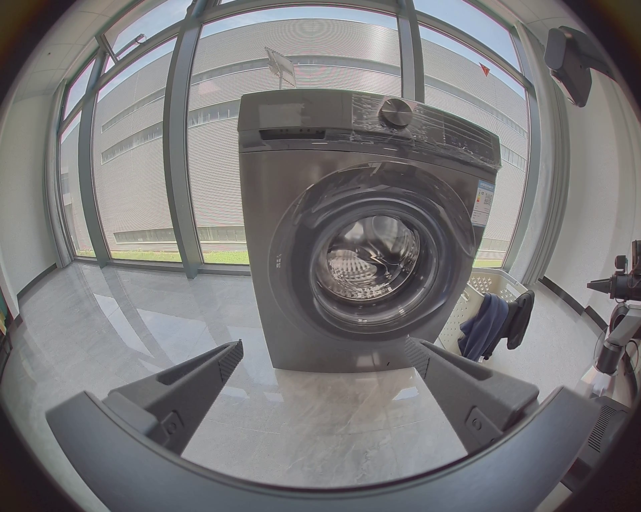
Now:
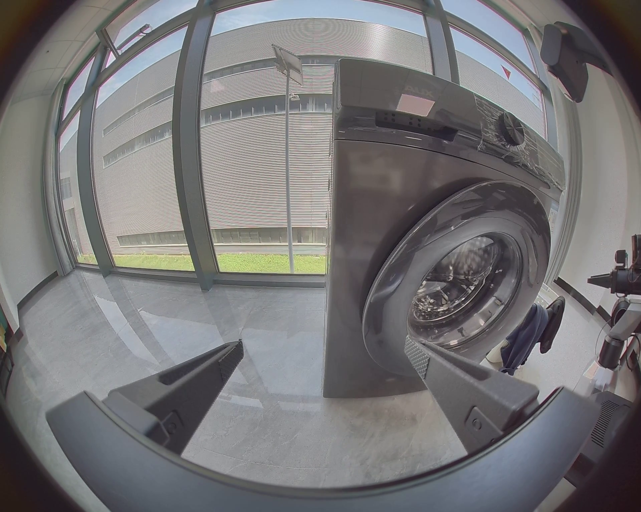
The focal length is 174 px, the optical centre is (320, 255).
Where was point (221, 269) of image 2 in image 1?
[206, 260]
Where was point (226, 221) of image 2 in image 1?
[210, 216]
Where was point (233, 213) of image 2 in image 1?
[216, 209]
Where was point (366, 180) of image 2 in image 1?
[261, 177]
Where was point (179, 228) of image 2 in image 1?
[170, 225]
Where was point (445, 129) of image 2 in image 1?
[319, 130]
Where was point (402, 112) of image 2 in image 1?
[279, 126]
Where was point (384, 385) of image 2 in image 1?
[323, 359]
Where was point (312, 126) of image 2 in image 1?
hidden
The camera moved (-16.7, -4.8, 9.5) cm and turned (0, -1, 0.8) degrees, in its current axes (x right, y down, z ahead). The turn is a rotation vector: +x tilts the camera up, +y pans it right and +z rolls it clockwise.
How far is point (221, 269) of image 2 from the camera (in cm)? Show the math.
In image 1: (206, 260)
Lens distortion: too large to triangulate
Depth ≈ 116.1 cm
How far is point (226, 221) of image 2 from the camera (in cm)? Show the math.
In image 1: (210, 216)
Lens distortion: too large to triangulate
Depth ≈ 100.6 cm
